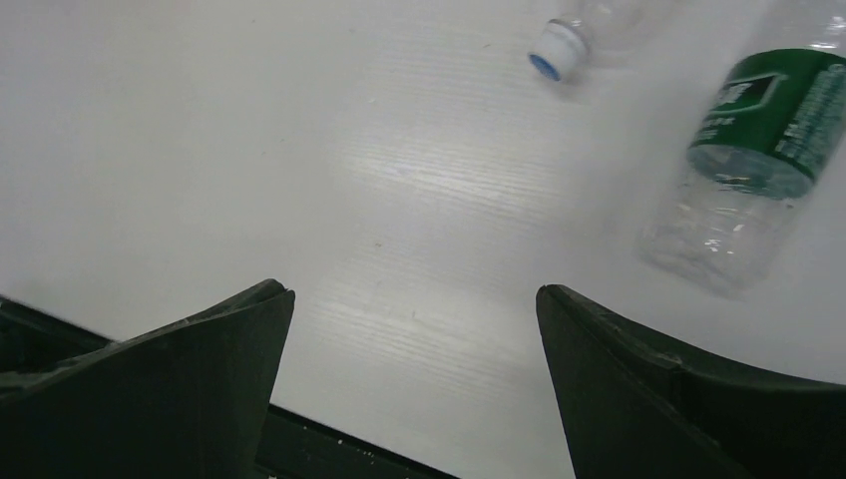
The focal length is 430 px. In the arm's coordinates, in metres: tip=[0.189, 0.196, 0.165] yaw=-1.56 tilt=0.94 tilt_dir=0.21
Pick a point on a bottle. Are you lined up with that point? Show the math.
Bottle: pixel (770, 132)
Going straight down, the gripper lands at: (474, 273)
Offset right in the picture: about 0.153 m
Offset up in the picture: about 0.073 m
Picture right, in the arm's axes = (cos(yaw), sin(yaw)) = (cos(-1.56), sin(-1.56)) = (0.011, -1.000)
Picture up, in the arm's axes = (-sin(yaw), cos(yaw)) = (1.000, 0.011)
Move = offset right * picture right + offset up * picture up = 0.153 * (0.011, -1.000) + 0.073 * (1.000, 0.011) = (0.075, -0.152) m
Target = tip + move = (0.189, 0.196) + (0.075, -0.152) = (0.264, 0.044) m
Length of the move = sqrt(0.075^2 + (-0.152)^2) = 0.169 m
Lined up (within 0.02 m)? 0.169 >= 0.02, so no
